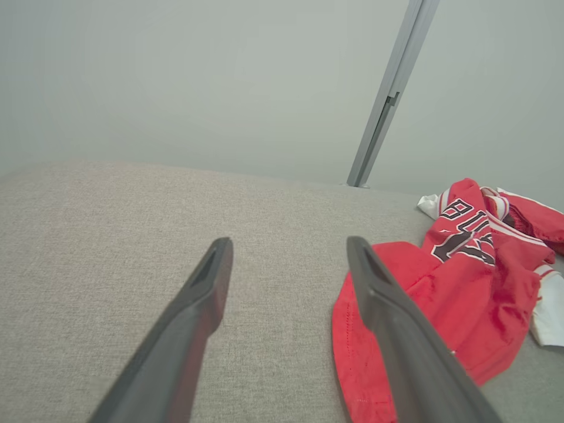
1. What's the depth of the surface at 192,241 in this frame? Tell me briefly.
301 millimeters or so.
2. Taking depth into account, what's the distance between the surface at 500,281 and the surface at 116,324? Answer in a sentence.
It's about 365 millimeters.
3. Estimate the distance between the camera and the surface at 540,128. Answer in a sentence.
I'd say 800 millimeters.
4. From this vantage point, how far off is the surface at 102,36? Answer in a sentence.
The surface at 102,36 sits about 583 millimeters away.
5. What's the camera's distance to the surface at 500,281? Answer in a sentence.
The depth is 289 millimeters.
6. Distance from camera to the surface at 356,227 minus distance to the surface at 116,324: what is it? Tell me briefly.
Roughly 164 millimeters farther from the camera.
